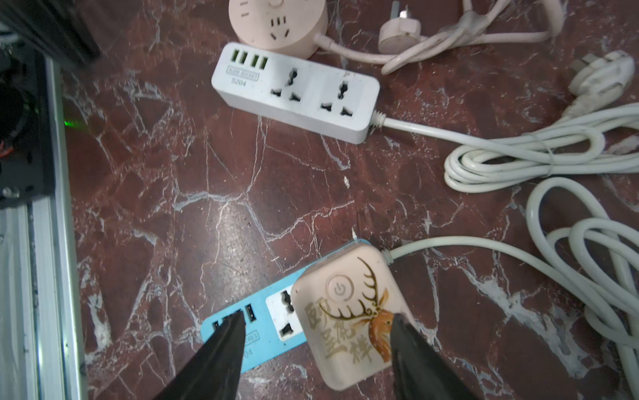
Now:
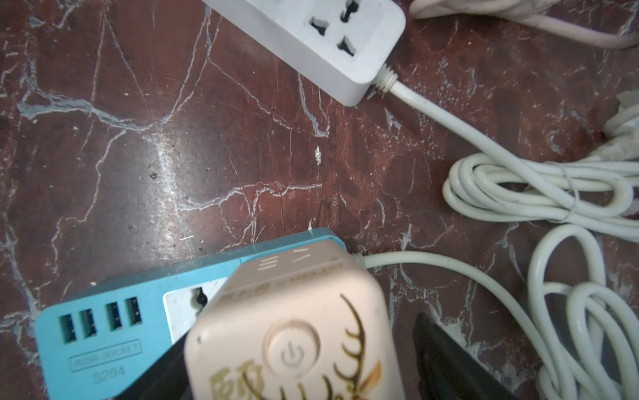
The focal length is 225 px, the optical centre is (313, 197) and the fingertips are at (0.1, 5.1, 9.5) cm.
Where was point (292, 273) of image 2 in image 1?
[333, 257]
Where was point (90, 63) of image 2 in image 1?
[203, 170]
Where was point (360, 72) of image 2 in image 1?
[359, 123]
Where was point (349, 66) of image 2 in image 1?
[351, 122]
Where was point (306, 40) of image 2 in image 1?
[321, 117]
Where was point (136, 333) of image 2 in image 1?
[254, 326]
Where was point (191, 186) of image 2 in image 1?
[271, 225]
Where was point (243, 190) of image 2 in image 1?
[303, 218]
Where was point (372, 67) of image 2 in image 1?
[365, 118]
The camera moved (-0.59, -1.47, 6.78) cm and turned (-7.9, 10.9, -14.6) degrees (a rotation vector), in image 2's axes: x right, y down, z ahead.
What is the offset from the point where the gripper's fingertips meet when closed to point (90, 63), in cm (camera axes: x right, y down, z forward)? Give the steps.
Same point in image 1: (203, 170)
Lens distortion: small
Corrected for the turn = (203, 170) rotated by (7.9, -10.9, 14.6) degrees = (155, 95)
Parallax in x = 155 - 90 = 65 px
Pixels from centre = 155 - 313 = -158 px
Depth = (focal length × move right - pixels from centre × move ahead) / parallax = (225 × (-0.59) - (-158) × 6.78) / 65 = (-132.75 - (-1071.24)) / 65 = 938.49 / 65 = 14.4 cm
Right of the camera ≈ -14.4 cm
Down from the camera ≈ -8.0 cm
From the fingertips = (right, down, depth) - fingertips = (-14.4, -8.0, 14.4) - (0.1, 5.1, 9.5) = (-14.5, -13.1, 4.9) cm
Between the fingers? no
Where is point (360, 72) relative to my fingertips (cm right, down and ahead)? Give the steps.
Same point in image 1: (359, 123)
Lens distortion: small
Corrected for the turn = (359, 123) rotated by (7.9, -10.9, 14.6) degrees = (339, 99)
Parallax in y = 99 - 72 = 27 px
Pixels from centre = 99 - 197 = -98 px
Depth = (focal length × move down - pixels from centre × move ahead) / parallax = (225 × (-1.47) - (-98) × 6.78) / 27 = (-330.75 - (-664.44)) / 27 = 333.69 / 27 = 12.4 cm
Right of the camera ≈ 2.6 cm
Down from the camera ≈ -6.5 cm
From the fingertips = (right, down, depth) - fingertips = (2.6, -6.5, 12.4) - (0.1, 5.1, 9.5) = (2.5, -11.6, 2.9) cm
Between the fingers? no
